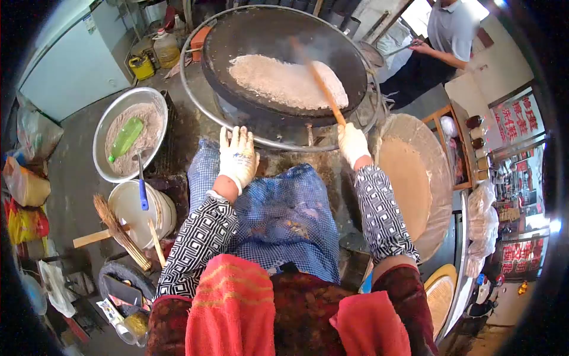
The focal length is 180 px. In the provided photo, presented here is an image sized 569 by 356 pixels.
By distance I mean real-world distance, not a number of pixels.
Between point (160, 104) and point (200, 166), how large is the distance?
39.7cm

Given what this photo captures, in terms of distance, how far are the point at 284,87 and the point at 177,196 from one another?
65.1 cm

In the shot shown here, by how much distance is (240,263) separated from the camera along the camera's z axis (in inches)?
10.48

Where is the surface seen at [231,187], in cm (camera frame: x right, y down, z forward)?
(-10.2, 2.3, 38.1)

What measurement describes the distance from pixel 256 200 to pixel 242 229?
12.8 centimetres

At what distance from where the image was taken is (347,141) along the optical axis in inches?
17.23

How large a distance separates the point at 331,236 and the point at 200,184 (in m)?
0.40

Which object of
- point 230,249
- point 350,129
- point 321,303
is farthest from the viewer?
point 350,129

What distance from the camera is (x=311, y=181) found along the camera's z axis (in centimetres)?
62.5

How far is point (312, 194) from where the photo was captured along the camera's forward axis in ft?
1.93

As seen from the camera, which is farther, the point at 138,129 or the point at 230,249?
the point at 138,129

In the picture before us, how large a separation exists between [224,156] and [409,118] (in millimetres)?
961

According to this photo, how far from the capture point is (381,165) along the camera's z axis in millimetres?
862

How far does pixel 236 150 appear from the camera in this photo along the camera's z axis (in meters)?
0.42

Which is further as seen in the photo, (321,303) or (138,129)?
(138,129)

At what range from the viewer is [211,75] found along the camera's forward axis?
0.47 meters

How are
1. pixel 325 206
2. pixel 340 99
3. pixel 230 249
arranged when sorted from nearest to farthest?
pixel 230 249 < pixel 340 99 < pixel 325 206

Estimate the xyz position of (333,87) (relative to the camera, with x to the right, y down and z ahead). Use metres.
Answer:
(0.171, -0.280, 0.509)

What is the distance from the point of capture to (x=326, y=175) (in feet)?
3.50

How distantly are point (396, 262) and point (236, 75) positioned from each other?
61.1cm

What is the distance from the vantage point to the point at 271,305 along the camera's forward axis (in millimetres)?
194

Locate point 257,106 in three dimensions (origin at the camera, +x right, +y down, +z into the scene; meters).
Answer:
(-0.059, -0.194, 0.477)
